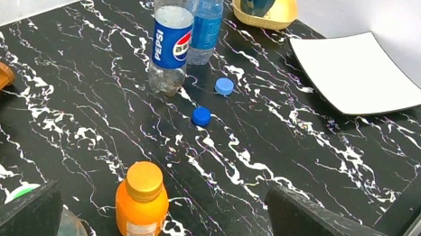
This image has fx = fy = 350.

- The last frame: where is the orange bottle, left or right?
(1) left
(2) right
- 1
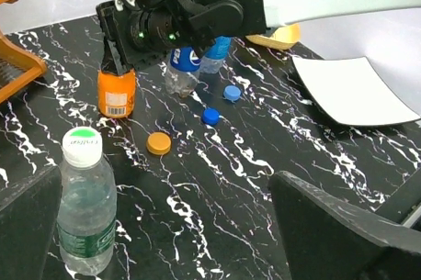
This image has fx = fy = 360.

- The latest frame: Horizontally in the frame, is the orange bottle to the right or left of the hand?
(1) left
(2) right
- 1
